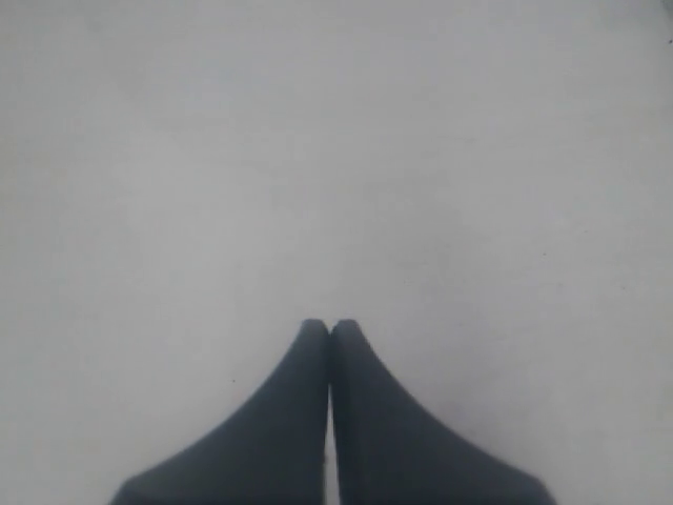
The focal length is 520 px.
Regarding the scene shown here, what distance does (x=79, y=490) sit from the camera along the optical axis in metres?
0.271

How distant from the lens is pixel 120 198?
13.66 inches

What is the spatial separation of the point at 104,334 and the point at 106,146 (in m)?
0.136

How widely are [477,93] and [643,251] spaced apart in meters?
0.141

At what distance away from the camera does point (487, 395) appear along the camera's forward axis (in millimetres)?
266

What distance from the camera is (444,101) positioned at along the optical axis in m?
0.349

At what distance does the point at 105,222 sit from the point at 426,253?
8.16 inches

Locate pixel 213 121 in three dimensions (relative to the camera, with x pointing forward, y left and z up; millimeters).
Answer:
(366, 85, 76)

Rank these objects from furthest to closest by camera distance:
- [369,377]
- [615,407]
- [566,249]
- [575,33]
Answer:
[575,33] → [566,249] → [615,407] → [369,377]

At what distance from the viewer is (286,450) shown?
6.4 centimetres

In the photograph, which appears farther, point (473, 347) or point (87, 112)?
point (87, 112)

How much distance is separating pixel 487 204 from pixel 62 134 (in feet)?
0.985

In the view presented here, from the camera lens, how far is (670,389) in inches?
10.08

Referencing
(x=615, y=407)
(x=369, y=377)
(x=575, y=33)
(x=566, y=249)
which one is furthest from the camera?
(x=575, y=33)

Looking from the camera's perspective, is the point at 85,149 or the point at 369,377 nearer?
the point at 369,377

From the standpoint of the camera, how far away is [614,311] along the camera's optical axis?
0.904ft

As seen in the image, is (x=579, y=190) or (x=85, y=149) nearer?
(x=579, y=190)

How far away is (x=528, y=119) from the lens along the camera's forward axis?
33.5cm

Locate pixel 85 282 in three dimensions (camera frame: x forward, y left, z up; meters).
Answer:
(0.323, 0.154, -0.033)

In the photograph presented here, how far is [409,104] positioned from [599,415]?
21.5 centimetres

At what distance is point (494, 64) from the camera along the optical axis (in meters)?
0.358

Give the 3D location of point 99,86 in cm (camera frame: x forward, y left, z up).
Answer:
(39.3, 17.7, 10.7)

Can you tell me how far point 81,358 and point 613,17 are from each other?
40.9 cm
